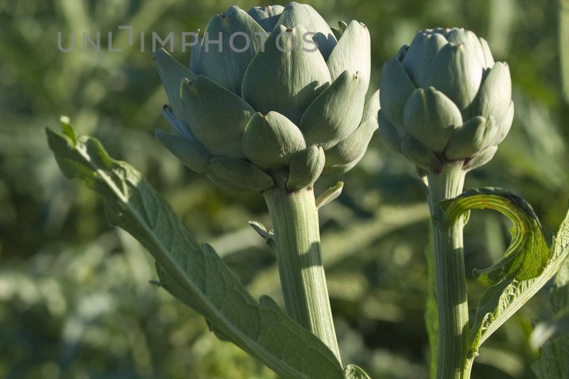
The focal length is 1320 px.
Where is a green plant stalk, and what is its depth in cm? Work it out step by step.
Pixel: (302, 260)
Edges: (282, 179), (338, 360)
Size in the image = √((338 - 282)² + (360 - 179)²) = 189 px
Actual size ≈ 8.7 cm
Depth = focal length × actual size / size in the image = 1320 × 8.7 / 189 = 60.8 cm
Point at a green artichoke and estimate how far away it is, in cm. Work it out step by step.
Pixel: (270, 98)
Edges: (165, 116), (368, 80)
Size in the image = √((368 - 165)² + (116 - 80)²) = 206 px
Actual size ≈ 9.2 cm
Depth = focal length × actual size / size in the image = 1320 × 9.2 / 206 = 59.0 cm
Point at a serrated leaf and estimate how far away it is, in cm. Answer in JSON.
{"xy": [521, 288], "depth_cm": 59.9}
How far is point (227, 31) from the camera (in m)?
0.588
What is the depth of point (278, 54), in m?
0.579
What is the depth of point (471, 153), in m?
0.590
